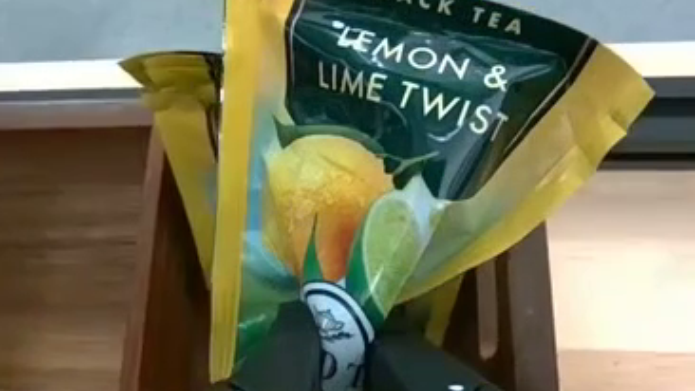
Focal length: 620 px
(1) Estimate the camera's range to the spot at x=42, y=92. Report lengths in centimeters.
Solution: 18.6 cm
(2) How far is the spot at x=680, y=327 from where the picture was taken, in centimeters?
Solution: 17.2 cm
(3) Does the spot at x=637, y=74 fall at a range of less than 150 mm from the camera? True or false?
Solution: True
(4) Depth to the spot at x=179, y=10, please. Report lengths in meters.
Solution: 1.218 m
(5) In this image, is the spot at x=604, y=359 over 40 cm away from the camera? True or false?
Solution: False
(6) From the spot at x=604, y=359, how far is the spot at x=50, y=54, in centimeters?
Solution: 126.6 cm
